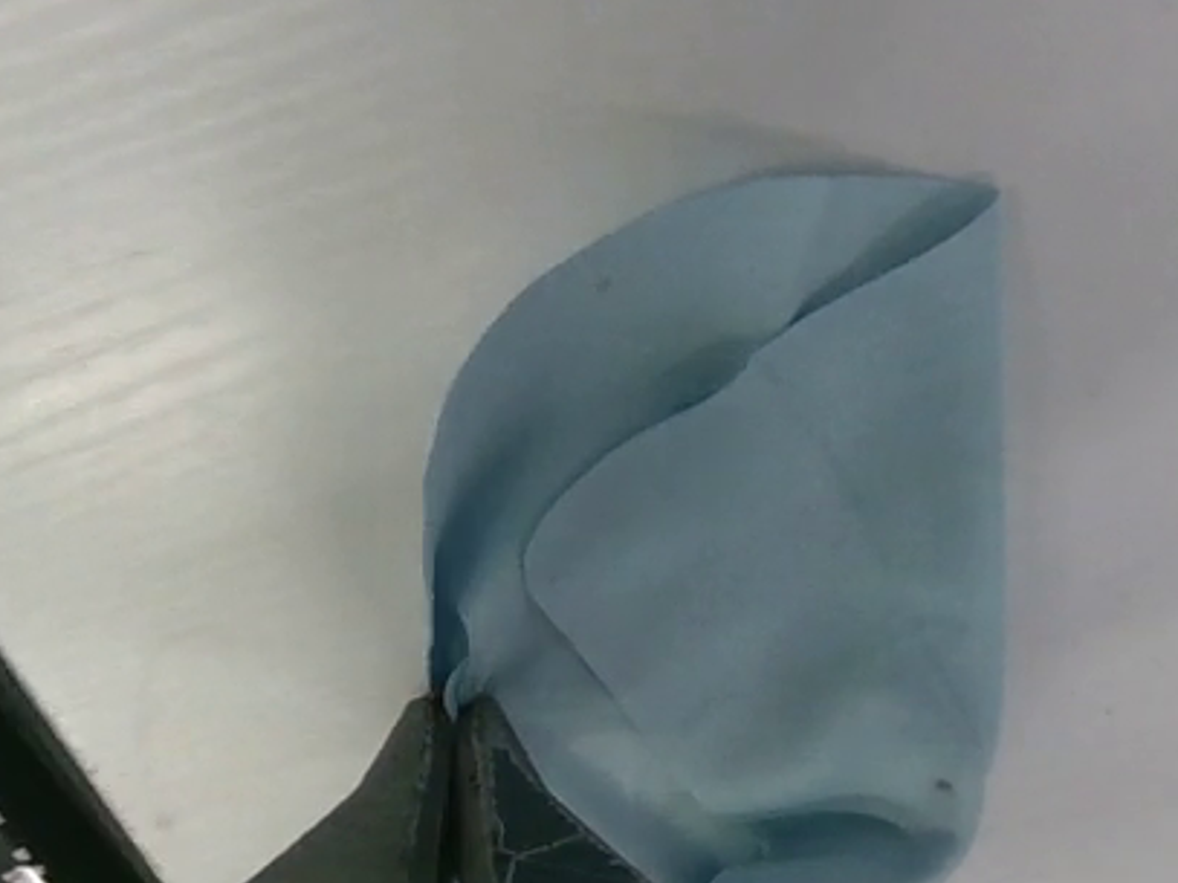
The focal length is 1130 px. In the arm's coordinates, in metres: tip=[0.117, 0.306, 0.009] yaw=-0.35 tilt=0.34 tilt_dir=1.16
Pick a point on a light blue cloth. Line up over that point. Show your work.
Light blue cloth: at (716, 473)
Spot straight below the gripper: (454, 715)
Gap right in the image ≈ 0.029 m
Gap up in the image ≈ 0.036 m
Image right, in the arm's axes = (cos(yaw), sin(yaw)) = (cos(-0.35), sin(-0.35)) = (0.939, -0.343)
Image up, in the arm's axes = (-sin(yaw), cos(yaw)) = (0.343, 0.939)
Move = gap right · image right + gap up · image up = 0.029 · (0.939, -0.343) + 0.036 · (0.343, 0.939) = (0.040, 0.024) m
Goal = tip + move = (0.117, 0.306) + (0.040, 0.024) = (0.157, 0.330) m
Length of the move = √(0.040² + 0.024²) = 0.047 m
Lined up to begin with (within 0.02 m)? 0.047 ≥ 0.02, so no
